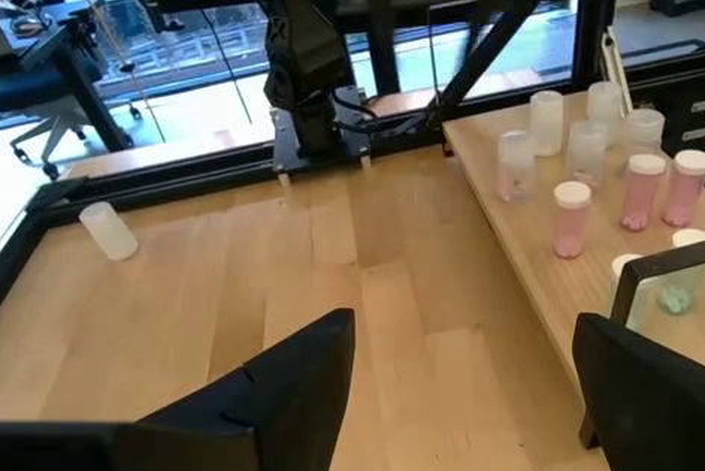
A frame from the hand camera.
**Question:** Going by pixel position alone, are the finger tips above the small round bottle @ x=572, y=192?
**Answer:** No.

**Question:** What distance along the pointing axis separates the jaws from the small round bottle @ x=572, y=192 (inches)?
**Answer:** 10.5 inches.

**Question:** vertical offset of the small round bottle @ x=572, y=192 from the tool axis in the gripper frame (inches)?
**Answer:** 1.2 inches down.

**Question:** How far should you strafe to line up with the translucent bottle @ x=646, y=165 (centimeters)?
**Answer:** 16.4 centimeters right.

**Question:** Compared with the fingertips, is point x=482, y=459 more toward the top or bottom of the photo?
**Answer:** Bottom.

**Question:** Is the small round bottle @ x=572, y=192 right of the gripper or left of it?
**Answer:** Right.

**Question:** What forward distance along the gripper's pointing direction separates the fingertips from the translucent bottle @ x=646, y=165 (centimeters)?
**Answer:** 28.1 centimeters.

